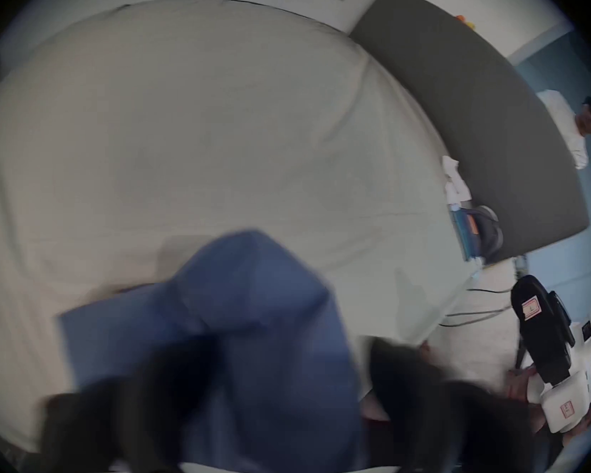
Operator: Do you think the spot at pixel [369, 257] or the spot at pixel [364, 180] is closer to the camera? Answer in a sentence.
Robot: Between the spot at pixel [369, 257] and the spot at pixel [364, 180], the one closer to the camera is the spot at pixel [369, 257].
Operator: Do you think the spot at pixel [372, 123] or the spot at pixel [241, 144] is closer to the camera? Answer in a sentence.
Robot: Between the spot at pixel [372, 123] and the spot at pixel [241, 144], the one closer to the camera is the spot at pixel [241, 144].
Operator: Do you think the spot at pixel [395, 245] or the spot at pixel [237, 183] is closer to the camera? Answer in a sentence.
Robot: Between the spot at pixel [395, 245] and the spot at pixel [237, 183], the one closer to the camera is the spot at pixel [237, 183].
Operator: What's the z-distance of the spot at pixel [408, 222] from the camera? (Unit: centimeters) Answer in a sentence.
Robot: The spot at pixel [408, 222] has a depth from the camera of 30.2 centimeters.
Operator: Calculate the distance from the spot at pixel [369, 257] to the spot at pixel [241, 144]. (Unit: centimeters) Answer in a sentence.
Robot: The segment joining the spot at pixel [369, 257] and the spot at pixel [241, 144] has a length of 20.0 centimeters.
